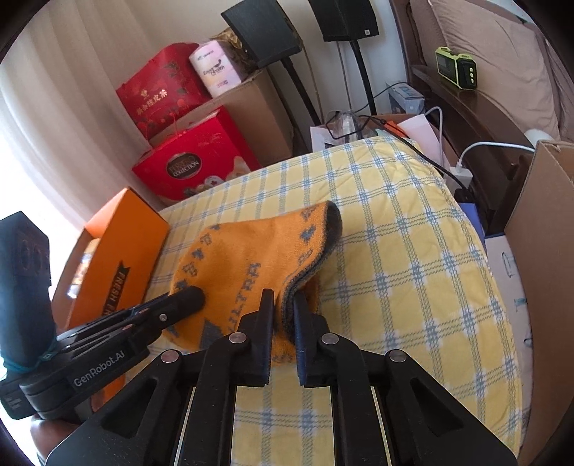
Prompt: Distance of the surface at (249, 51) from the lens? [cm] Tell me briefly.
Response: Measured from the camera, the surface at (249, 51) is 43.2 cm away.

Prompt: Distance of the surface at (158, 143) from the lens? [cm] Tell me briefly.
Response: Measured from the camera, the surface at (158, 143) is 52.8 cm away.

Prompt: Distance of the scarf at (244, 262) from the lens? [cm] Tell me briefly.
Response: Measured from the camera, the scarf at (244, 262) is 16.5 cm away.

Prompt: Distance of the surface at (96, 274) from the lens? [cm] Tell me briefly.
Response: Measured from the camera, the surface at (96, 274) is 16.7 cm away.

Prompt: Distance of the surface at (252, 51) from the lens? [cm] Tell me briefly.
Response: Measured from the camera, the surface at (252, 51) is 43.1 cm away.

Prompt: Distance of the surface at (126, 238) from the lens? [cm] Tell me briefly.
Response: Measured from the camera, the surface at (126, 238) is 21.8 cm away.

